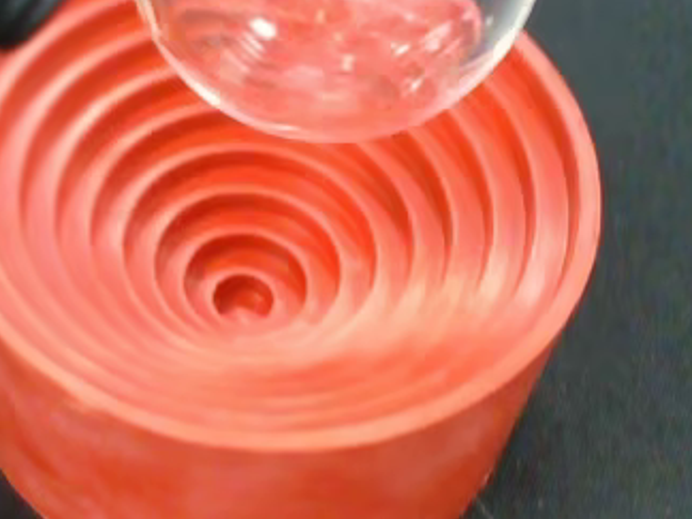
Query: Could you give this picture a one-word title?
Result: Ripples
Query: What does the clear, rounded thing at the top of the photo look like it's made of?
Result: It looks like clear glass.
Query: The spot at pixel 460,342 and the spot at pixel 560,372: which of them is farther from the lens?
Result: the spot at pixel 560,372
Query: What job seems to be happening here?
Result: Placing or lifting a round-bottomed vessel
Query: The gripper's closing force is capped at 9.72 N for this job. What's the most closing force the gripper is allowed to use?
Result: 9.72 N
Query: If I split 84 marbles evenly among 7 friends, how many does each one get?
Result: Each friend gets 12 marbles.
